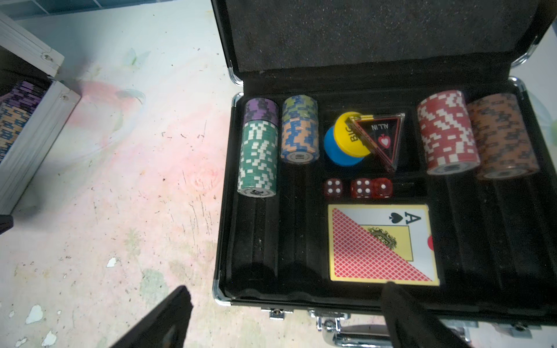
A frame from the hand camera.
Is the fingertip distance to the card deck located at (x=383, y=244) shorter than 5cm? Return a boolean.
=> False
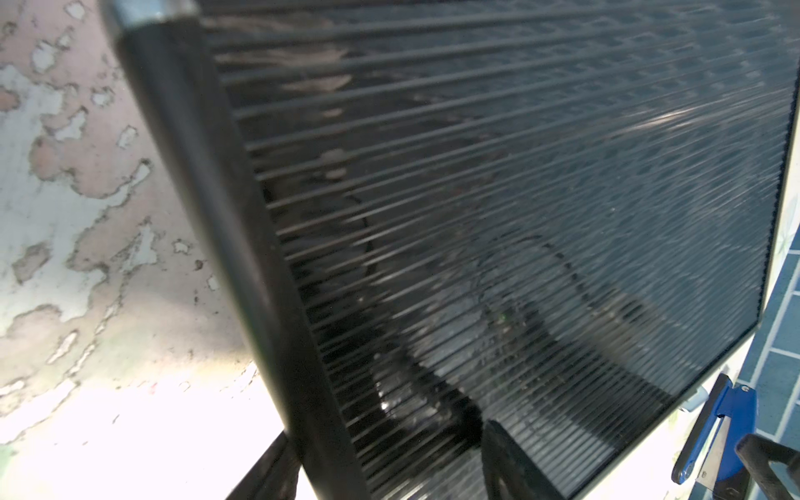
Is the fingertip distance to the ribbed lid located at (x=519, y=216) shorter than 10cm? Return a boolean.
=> True
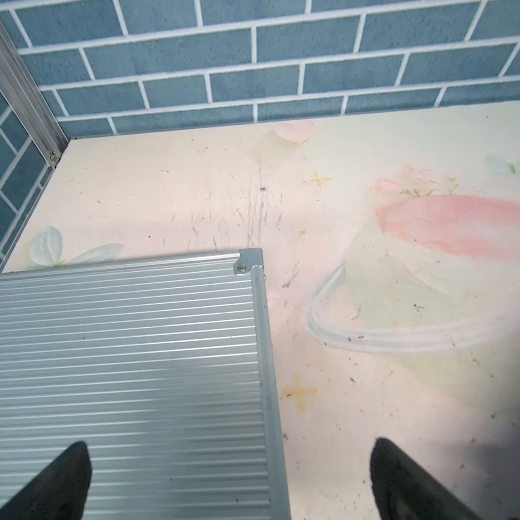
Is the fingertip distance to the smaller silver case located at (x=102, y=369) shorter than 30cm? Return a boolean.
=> True
